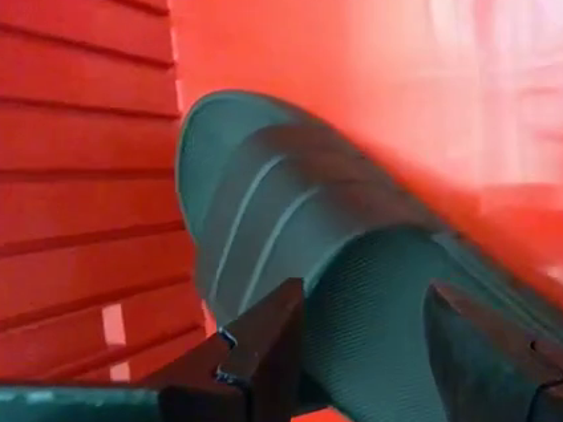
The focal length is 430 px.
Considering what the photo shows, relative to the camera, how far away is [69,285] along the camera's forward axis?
0.220 metres

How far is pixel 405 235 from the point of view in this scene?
15.0 centimetres

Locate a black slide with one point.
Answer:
[323, 258]

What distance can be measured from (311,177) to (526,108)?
0.088m

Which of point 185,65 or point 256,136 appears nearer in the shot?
point 256,136

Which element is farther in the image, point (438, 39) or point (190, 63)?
point (190, 63)

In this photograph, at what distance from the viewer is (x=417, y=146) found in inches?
7.41

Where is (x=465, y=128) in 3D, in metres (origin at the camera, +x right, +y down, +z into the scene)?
(0.077, -0.035, 0.174)

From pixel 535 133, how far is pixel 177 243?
197mm

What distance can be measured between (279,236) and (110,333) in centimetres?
12.2

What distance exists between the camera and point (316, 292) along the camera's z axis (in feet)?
0.514

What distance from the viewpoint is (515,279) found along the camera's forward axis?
0.152 metres

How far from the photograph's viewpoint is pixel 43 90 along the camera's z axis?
22.0 cm

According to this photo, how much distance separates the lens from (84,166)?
0.230 metres

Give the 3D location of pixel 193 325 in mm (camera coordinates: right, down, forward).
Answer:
(-53, 71, 269)

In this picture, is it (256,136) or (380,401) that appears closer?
(380,401)

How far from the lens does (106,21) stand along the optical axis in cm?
24.6

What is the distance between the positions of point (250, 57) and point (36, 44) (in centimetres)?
10.2
